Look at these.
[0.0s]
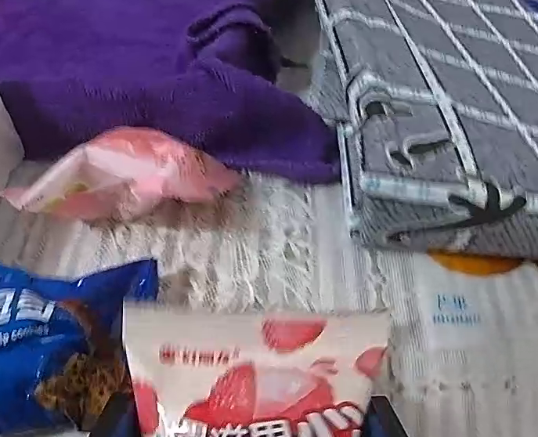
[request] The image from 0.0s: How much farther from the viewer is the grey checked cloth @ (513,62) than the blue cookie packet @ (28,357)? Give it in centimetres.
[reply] 10.7
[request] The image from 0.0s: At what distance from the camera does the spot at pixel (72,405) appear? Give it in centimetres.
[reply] 11.1
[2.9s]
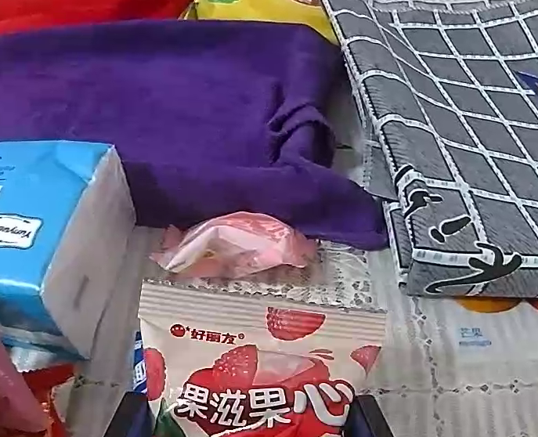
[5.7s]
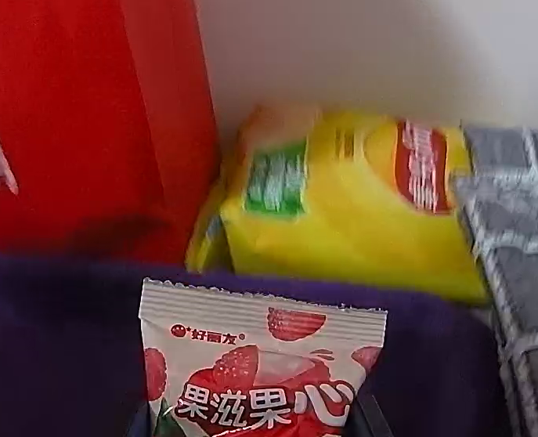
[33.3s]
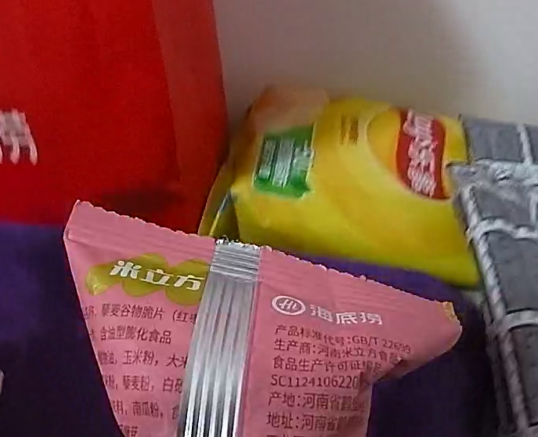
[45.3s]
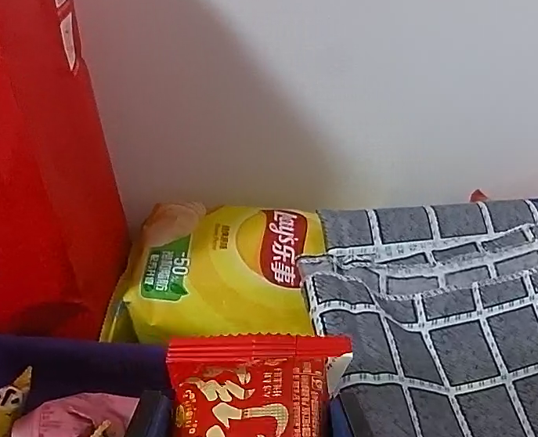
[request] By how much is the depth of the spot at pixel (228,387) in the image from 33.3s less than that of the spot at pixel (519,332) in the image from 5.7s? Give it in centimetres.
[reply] 7.4
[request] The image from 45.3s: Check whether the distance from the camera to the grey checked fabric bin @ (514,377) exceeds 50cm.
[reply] no
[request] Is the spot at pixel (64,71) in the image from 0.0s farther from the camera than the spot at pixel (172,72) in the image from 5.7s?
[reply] yes
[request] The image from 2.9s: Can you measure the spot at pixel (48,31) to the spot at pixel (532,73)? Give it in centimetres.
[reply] 41.7
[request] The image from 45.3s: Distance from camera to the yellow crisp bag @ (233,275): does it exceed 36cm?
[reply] no
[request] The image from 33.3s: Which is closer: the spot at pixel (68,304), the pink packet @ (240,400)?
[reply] pink packet @ (240,400)
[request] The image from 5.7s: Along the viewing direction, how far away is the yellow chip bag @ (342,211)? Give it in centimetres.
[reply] 21.7
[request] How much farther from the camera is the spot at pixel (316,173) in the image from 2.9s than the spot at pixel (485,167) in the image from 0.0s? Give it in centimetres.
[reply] 8.9
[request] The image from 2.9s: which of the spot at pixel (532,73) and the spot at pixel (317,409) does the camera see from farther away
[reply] spot at pixel (532,73)
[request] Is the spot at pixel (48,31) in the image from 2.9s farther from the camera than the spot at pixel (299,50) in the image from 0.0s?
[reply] yes
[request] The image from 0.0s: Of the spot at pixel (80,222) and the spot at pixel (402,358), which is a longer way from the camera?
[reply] spot at pixel (80,222)
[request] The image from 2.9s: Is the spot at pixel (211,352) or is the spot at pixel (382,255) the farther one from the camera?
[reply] spot at pixel (382,255)
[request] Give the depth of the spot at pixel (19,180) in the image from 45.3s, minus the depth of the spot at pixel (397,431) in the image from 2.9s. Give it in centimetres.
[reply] 2.8
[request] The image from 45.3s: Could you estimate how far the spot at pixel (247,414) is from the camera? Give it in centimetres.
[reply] 10.7
